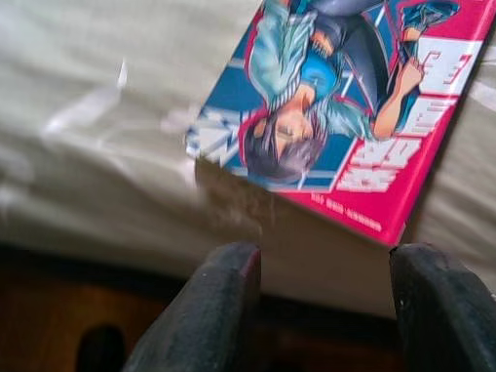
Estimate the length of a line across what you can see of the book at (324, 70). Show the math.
Actual size ≈ 14.5 cm
Edge pixels: (244, 35), (448, 124)
Size in the image = √((448 − 244)² + (124 − 35)²) = 223 px
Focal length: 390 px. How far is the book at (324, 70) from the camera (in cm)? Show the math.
Depth = focal length × actual size ÷ size in the image = 390 × 14.5 ÷ 223 = 25.4 cm
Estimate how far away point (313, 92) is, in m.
0.25
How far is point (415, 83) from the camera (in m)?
0.25
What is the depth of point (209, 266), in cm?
7.9
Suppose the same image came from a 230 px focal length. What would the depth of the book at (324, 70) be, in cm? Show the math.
Depth = focal length × actual size ÷ size in the image = 230 × 14.5 ÷ 223 = 15.0 cm
